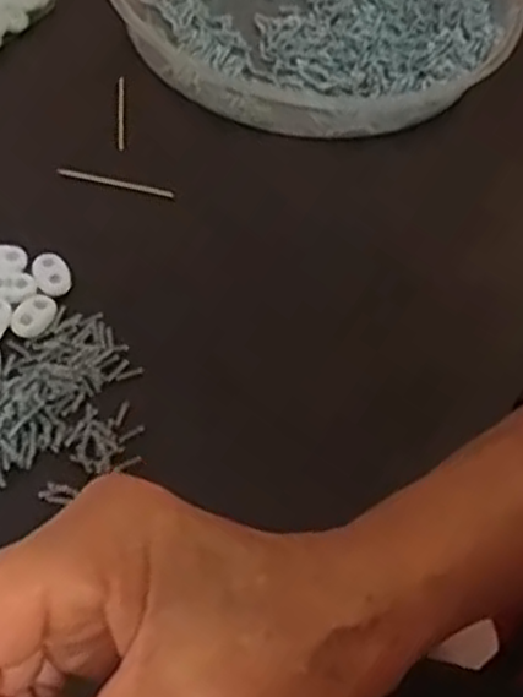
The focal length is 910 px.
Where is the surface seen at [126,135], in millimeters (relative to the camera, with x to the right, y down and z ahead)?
(-69, -108, 459)

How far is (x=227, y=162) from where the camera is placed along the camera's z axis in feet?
1.480

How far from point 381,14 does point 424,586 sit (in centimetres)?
39.8

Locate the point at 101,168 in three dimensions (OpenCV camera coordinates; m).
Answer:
(-0.079, -0.089, 0.445)

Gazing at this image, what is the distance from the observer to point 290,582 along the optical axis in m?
0.198

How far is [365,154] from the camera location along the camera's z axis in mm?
455

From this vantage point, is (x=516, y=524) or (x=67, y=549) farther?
(x=516, y=524)

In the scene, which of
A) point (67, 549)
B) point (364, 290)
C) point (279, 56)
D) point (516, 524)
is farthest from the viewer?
point (279, 56)

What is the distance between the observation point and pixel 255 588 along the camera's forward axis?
0.635 ft

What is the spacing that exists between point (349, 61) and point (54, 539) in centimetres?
38.9

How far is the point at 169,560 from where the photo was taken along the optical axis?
0.189 meters

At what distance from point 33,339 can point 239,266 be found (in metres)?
0.110

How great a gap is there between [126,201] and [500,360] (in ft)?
0.640

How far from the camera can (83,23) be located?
0.512 meters

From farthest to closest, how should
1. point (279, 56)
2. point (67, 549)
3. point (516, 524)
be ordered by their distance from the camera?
1. point (279, 56)
2. point (516, 524)
3. point (67, 549)

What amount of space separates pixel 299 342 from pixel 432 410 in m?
0.072

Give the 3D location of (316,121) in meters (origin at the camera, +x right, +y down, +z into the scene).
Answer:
(0.028, -0.117, 0.474)

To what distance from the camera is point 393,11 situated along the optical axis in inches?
20.88

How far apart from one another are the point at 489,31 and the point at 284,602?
0.420 metres

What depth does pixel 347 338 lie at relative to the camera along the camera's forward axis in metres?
0.441

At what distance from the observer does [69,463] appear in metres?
0.346

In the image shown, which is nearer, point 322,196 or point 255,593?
point 255,593

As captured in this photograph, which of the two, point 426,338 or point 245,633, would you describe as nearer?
point 245,633
